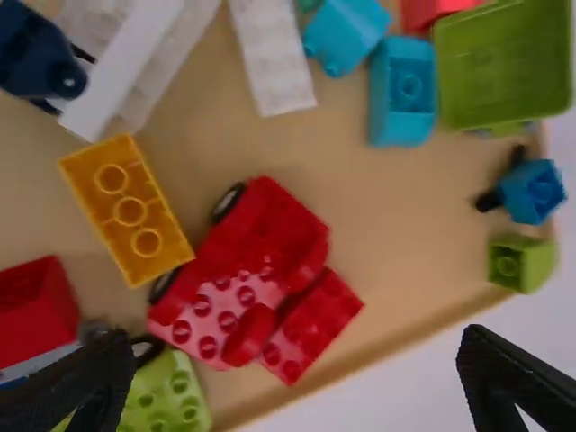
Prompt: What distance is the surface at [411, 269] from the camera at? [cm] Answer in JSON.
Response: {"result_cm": 23.7}

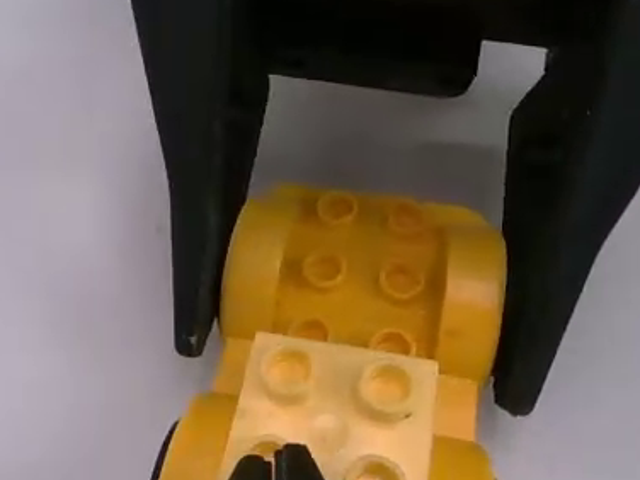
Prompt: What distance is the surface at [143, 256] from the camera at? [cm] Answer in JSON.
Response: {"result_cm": 16.8}

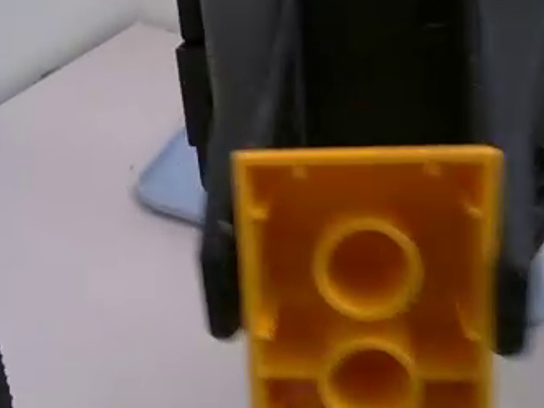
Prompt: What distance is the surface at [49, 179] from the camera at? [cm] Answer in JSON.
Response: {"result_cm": 56.8}

